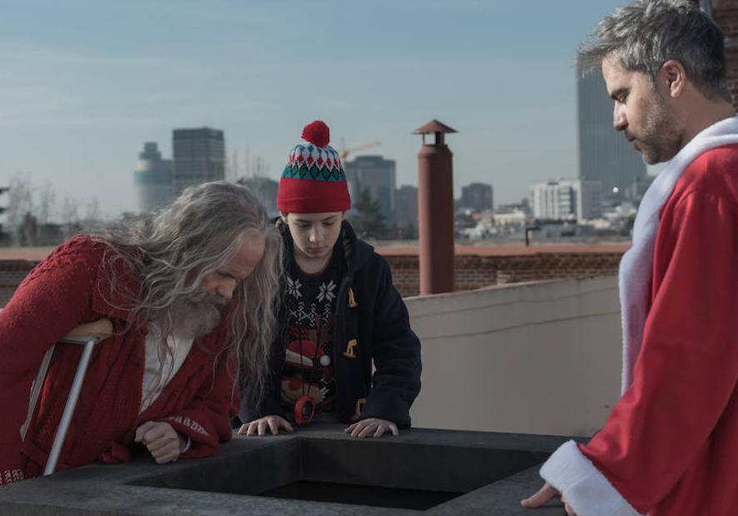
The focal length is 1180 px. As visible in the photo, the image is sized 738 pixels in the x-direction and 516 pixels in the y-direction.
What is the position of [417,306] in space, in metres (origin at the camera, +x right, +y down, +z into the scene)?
(0.27, 0.26, 6.42)

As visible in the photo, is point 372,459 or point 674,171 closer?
point 674,171

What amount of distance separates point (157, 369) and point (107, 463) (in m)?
0.25

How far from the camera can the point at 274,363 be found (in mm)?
3477

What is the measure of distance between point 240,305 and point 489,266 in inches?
703

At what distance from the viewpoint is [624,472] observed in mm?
2150

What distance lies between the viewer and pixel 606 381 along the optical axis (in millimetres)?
8631

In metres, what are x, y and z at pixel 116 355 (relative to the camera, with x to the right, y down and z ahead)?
(-0.59, 0.23, 2.75)

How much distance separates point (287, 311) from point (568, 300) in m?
5.01

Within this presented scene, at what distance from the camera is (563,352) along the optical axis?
8.19m

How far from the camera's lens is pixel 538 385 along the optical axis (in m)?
7.88

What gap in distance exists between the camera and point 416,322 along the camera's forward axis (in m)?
6.39

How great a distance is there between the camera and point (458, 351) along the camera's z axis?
22.6 ft

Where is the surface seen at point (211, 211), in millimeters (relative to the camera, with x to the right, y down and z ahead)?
(-373, -110, 2798)

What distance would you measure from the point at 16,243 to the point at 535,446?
6590 cm

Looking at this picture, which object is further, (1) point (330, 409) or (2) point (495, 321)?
(2) point (495, 321)

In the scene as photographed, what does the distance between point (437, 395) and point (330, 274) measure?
3196 millimetres

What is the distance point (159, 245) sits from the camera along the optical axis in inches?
111

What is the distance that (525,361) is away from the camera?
302 inches

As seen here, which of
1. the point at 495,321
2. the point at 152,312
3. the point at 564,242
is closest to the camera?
the point at 152,312

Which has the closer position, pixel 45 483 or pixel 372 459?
pixel 45 483

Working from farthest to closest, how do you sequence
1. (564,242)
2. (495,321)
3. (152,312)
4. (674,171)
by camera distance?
(564,242), (495,321), (152,312), (674,171)

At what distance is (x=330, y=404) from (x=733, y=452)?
5.07 feet
